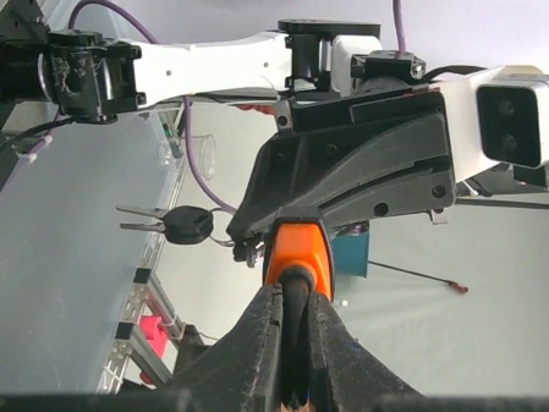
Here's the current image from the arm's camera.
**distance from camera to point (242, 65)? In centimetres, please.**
About 60.0 centimetres.

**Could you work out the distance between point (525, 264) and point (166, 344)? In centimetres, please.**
About 258.4 centimetres.

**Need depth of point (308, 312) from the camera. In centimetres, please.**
About 11.8 centimetres.

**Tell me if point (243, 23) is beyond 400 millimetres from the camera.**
Yes.

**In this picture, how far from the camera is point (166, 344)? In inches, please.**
About 44.8 inches.

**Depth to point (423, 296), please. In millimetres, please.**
About 2968 millimetres.

